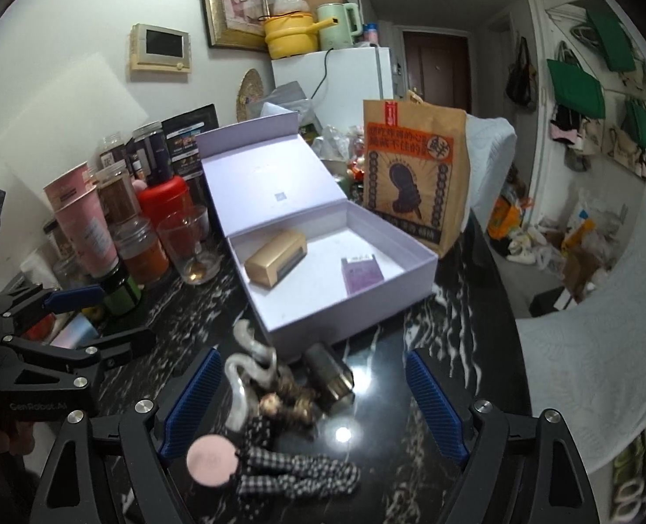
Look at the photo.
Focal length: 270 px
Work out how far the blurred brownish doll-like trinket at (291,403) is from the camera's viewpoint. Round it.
~22 centimetres
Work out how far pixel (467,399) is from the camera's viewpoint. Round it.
~7 centimetres
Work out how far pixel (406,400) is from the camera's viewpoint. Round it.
~23 centimetres
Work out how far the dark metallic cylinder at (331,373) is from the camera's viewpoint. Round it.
~21 centimetres
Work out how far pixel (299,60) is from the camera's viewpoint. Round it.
~91 centimetres
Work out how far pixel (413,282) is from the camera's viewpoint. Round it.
~31 centimetres
